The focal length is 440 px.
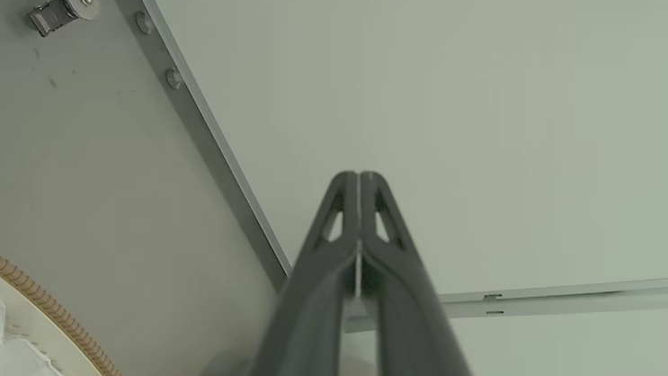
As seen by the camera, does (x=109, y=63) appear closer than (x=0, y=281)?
No

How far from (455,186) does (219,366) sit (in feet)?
1.697

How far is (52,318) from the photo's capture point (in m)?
0.374

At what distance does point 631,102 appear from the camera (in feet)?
1.900

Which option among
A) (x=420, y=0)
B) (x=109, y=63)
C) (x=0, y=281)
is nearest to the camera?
(x=0, y=281)

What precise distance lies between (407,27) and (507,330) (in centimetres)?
67.2

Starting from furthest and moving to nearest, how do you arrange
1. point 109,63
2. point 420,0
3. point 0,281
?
1. point 109,63
2. point 420,0
3. point 0,281

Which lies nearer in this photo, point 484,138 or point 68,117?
point 68,117

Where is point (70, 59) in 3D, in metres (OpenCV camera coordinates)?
(-0.354, -0.173, 0.577)

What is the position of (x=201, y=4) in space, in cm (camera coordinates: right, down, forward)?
(-19.0, -26.7, 61.7)

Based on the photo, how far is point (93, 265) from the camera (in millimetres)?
577

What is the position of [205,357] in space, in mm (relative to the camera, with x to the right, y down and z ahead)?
(-215, 285, 755)

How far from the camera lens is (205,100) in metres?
0.715

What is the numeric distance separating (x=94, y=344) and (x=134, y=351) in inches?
9.47

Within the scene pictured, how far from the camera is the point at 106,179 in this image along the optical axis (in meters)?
0.613

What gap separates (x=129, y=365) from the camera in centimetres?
61.0

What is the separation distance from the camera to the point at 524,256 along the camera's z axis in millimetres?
790

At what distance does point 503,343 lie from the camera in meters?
0.942

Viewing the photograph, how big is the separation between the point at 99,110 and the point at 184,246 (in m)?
0.258

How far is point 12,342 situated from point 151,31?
0.503 meters

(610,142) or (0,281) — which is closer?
(0,281)

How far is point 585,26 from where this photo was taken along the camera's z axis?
0.532m

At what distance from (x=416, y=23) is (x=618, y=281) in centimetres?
60.5
